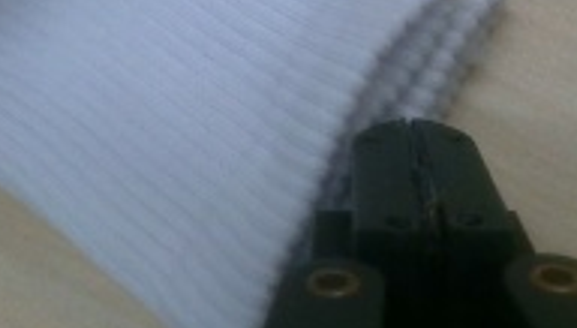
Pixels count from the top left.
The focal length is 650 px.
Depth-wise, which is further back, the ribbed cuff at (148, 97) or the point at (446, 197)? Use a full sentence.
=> Given the ribbed cuff at (148, 97) and the point at (446, 197), the farther one from the lens is the ribbed cuff at (148, 97).
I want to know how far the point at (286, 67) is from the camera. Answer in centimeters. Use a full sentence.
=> The z-distance from the camera to the point at (286, 67) is 9.6cm.
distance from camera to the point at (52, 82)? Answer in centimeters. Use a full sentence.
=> The point at (52, 82) lies at roughly 11.1cm from the camera.
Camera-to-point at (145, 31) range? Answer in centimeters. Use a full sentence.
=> The range from the camera to the point at (145, 31) is 10.6cm.
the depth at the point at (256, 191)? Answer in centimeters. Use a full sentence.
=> The range from the camera to the point at (256, 191) is 9.4cm.
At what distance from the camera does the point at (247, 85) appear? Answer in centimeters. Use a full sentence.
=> Measured from the camera, the point at (247, 85) is 9.8cm away.
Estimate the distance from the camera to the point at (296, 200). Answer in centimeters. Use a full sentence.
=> By my estimate, the point at (296, 200) is 9.1cm from the camera.
